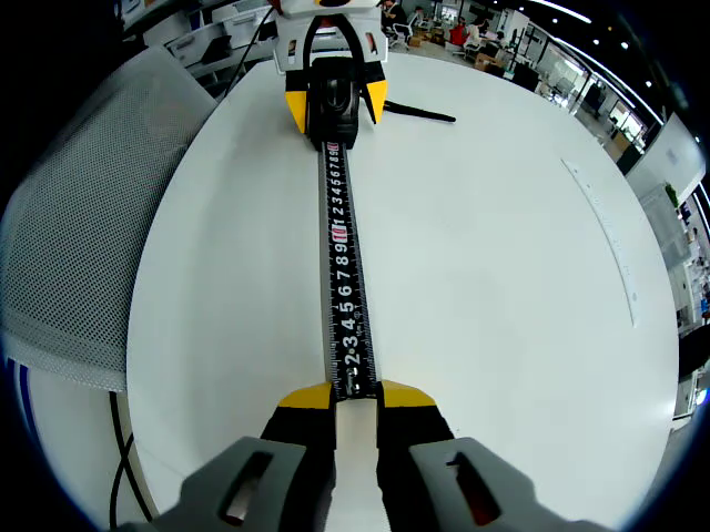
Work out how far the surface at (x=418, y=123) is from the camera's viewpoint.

23.1cm or so.

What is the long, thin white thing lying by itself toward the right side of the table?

It looks like a white ruler with small markings along it.

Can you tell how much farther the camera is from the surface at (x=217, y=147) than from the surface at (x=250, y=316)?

Depth difference is 7.0cm.

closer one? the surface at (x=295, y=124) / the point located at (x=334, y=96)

The point located at (x=334, y=96) is the nearer one.

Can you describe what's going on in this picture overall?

A gripper with yellow-tipped fingers is holding the end of a black measuring tape over a white table, while another gripper at the far side holds the tape's case. A grey mesh surface, probably a chair back, is on the left. Behind the table is a busy office with people, desks and bright ceiling lights.

